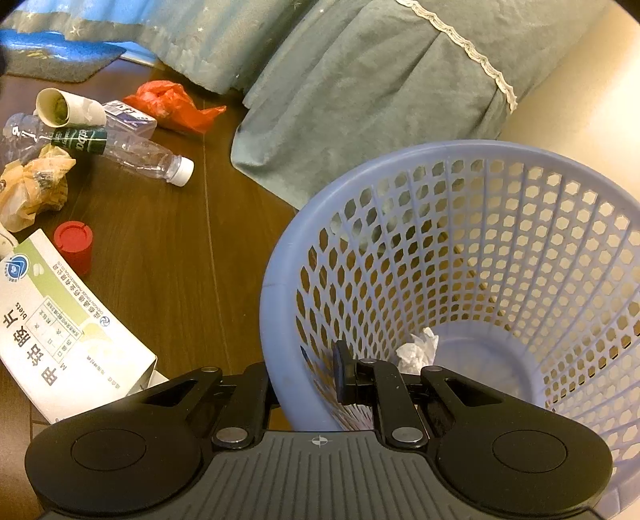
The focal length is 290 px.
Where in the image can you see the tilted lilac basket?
(279, 280)

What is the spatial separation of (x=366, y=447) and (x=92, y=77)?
0.634m

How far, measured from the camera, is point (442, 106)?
341 millimetres

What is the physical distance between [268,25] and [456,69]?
0.384 meters

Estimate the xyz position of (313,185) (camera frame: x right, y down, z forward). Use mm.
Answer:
(22, -137, 449)

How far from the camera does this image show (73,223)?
172 mm

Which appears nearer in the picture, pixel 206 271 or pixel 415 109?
pixel 206 271

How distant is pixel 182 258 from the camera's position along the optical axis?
0.259m

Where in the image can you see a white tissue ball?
[416,350]

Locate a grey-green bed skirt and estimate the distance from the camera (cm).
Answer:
(360, 100), 37.6 cm

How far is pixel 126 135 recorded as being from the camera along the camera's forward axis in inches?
9.80

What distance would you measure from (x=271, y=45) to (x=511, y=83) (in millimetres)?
483

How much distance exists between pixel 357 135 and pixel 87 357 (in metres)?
0.418

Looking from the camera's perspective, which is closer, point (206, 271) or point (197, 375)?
point (197, 375)

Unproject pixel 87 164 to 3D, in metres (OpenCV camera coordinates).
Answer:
(-0.235, -0.119, 0.247)

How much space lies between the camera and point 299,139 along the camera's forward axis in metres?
0.422

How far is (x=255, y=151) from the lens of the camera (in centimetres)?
44.6

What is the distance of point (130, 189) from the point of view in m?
0.270

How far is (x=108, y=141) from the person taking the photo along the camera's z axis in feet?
0.748
